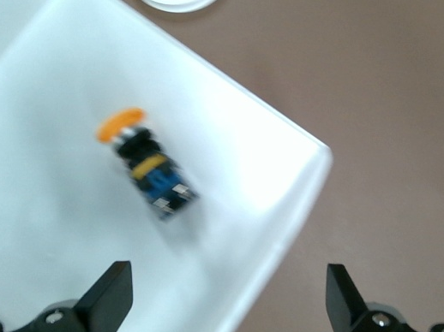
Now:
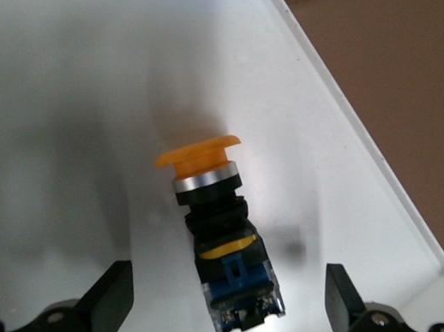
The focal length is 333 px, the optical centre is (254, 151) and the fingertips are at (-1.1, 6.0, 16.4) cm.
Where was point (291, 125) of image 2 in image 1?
[183, 93]
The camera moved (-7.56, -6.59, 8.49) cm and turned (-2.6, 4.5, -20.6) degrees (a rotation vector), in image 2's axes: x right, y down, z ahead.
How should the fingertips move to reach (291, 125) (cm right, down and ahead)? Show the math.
In image 1: (183, 93)
Lens distortion: small
Corrected for the turn = (183, 93) rotated by (2.6, -4.5, 20.6) degrees = (183, 50)
Parallax in x = 183 - 291 = -108 px
Pixels from centre = 183 - 254 = -71 px
Depth = (focal length × move right - pixels from centre × move ahead) / parallax = (333 × (-7.56) - (-71) × 8.49) / (-108) = (-2517.48 - (-602.79)) / (-108) = -1914.69 / (-108) = 17.7 cm
Right of the camera = (x - centre x) × depth / focal length = (291 - 254) × 17.7 / 333 = 2.0 cm
Down from the camera = (y - centre y) × depth / focal length = (125 - 151) × 17.7 / 333 = -1.4 cm
Offset = (right, down, depth) - fingertips = (2.0, -1.4, 17.7) - (-1.1, 6.0, 16.4) = (3.1, -7.4, 1.3) cm
Between the fingers? no
